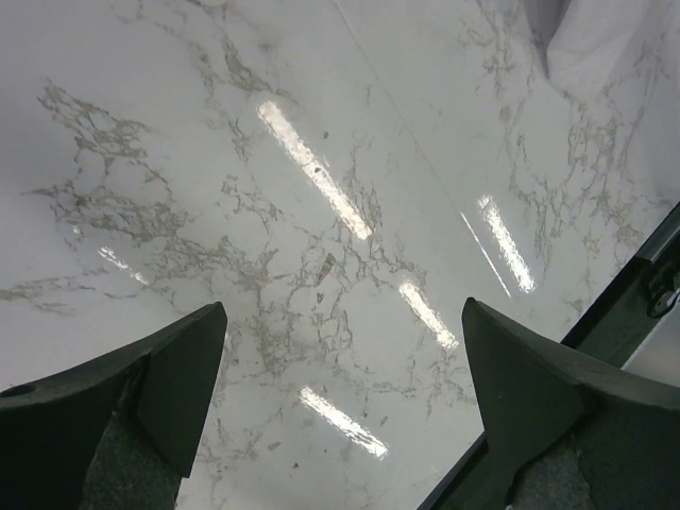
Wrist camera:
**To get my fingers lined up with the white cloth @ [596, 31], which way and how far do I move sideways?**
203 millimetres to the right

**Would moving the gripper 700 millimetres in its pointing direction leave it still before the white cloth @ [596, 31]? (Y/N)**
N

